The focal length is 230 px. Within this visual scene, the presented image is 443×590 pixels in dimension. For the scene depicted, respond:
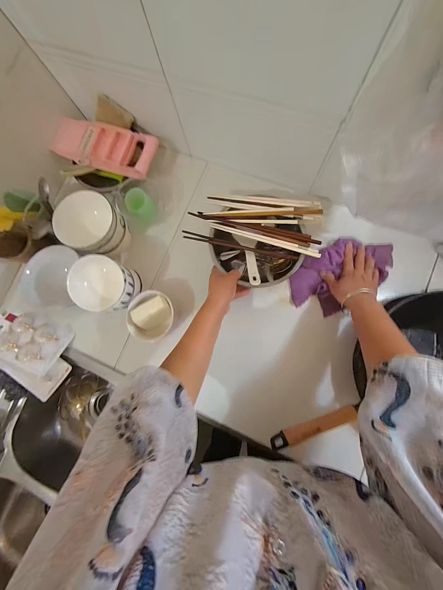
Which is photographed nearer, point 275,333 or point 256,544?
point 256,544

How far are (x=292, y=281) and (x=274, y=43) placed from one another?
505 mm

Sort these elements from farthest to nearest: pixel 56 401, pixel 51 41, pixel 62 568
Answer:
pixel 56 401
pixel 51 41
pixel 62 568

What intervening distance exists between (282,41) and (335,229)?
1.327 feet

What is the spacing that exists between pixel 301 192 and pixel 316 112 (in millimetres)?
167

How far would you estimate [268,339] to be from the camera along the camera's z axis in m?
0.565

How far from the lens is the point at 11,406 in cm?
58.4

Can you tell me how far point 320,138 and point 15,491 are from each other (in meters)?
1.298

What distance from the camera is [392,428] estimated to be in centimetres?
28.4

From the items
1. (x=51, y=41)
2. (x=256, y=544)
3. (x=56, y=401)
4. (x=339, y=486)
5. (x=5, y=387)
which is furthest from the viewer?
(x=56, y=401)

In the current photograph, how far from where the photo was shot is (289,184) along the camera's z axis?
586 mm

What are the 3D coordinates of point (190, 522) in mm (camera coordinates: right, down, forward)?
(-31, 225, 226)

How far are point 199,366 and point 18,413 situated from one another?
57.0cm

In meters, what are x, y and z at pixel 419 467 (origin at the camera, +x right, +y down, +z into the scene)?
(0.210, 0.183, 0.243)

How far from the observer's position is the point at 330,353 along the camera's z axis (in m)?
0.531

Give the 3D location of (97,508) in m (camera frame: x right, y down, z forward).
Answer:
(-0.115, 0.198, 0.212)

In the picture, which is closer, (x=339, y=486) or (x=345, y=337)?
(x=339, y=486)

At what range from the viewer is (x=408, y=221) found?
0.243 meters

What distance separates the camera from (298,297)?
0.542m

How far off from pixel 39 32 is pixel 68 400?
83.4 centimetres

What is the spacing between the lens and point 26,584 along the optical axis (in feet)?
0.569

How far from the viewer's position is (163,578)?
0.180 m

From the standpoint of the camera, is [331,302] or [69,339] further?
[69,339]
